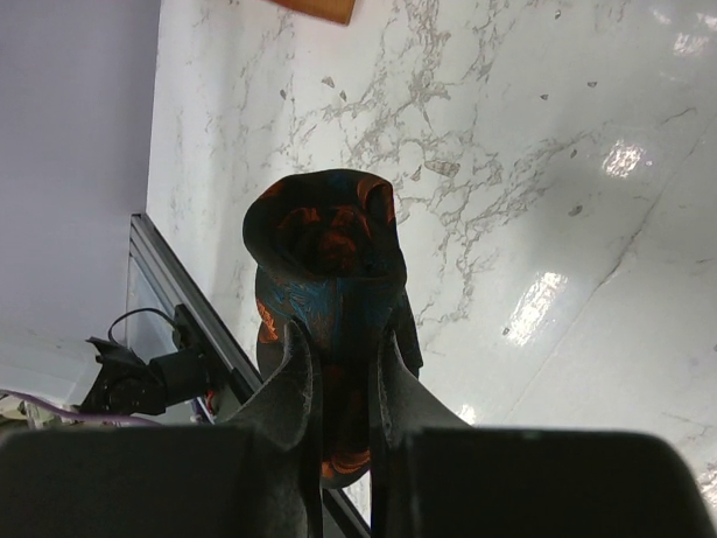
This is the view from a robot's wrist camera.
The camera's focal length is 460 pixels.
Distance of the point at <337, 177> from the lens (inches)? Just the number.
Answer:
6.5
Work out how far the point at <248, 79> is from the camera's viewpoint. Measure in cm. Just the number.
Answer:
42.9
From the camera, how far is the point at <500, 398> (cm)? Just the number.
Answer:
27.4
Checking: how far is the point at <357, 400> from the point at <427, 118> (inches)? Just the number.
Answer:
8.5
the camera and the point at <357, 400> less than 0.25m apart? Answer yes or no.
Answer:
yes
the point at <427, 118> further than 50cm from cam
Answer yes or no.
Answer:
no
